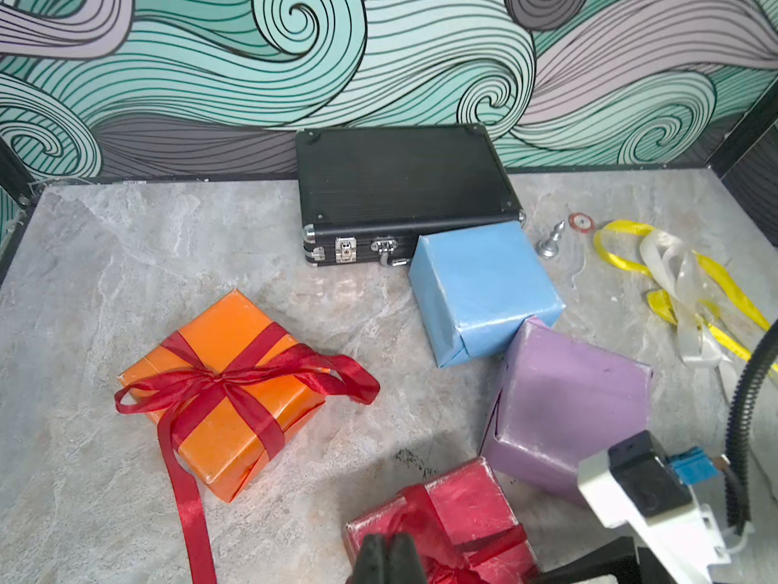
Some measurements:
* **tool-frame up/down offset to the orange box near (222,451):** 132 mm down
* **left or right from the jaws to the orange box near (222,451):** left
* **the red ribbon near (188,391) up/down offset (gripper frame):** 100 mm down
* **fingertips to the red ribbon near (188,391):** 285 mm
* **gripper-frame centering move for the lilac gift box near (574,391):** 183 mm right, then 119 mm down
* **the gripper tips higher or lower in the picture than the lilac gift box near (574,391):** lower
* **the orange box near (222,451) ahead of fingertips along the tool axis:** 174 mm
